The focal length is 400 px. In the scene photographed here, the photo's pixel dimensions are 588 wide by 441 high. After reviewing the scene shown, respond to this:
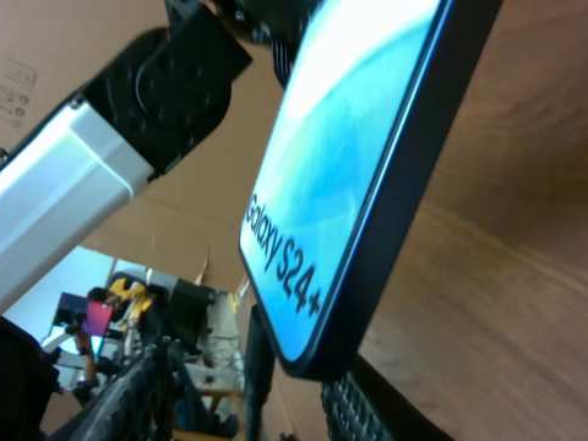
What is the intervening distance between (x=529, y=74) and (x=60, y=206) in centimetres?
42.4

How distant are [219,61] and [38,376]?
26.0 centimetres

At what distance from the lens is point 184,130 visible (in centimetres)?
19.7

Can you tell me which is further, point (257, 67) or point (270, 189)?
point (257, 67)

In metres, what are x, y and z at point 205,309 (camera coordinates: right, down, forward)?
(-0.785, 0.781, 3.450)

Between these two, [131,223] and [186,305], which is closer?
[131,223]

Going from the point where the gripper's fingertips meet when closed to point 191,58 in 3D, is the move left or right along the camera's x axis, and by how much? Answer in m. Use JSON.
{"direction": "left", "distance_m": 0.040}

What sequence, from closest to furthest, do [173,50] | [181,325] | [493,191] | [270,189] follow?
1. [270,189]
2. [173,50]
3. [493,191]
4. [181,325]

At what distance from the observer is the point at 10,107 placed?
0.661 metres

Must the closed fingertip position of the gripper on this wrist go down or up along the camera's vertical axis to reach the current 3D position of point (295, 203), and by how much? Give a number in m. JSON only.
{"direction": "up", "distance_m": 0.038}

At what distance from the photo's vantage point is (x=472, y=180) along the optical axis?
419 mm

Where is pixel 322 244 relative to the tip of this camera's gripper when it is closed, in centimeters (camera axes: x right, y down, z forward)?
(1.3, -3.1, -3.0)

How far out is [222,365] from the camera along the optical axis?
120.60 inches

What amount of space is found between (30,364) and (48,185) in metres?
0.163

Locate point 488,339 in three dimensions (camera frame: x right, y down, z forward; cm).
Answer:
(16.1, 10.0, 34.5)

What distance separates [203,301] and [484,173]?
328.8cm

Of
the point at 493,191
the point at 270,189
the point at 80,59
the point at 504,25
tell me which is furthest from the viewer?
the point at 80,59

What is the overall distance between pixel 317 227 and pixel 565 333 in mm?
305

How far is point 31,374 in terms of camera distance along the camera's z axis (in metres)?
0.271

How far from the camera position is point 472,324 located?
363 millimetres

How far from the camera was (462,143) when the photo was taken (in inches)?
17.66

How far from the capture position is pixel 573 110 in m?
0.347

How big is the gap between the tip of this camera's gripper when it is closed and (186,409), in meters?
1.937

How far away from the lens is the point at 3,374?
0.248 m

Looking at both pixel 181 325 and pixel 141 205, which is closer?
pixel 141 205

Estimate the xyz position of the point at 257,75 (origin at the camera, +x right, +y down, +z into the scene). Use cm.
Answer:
(-7.3, -28.9, 78.6)
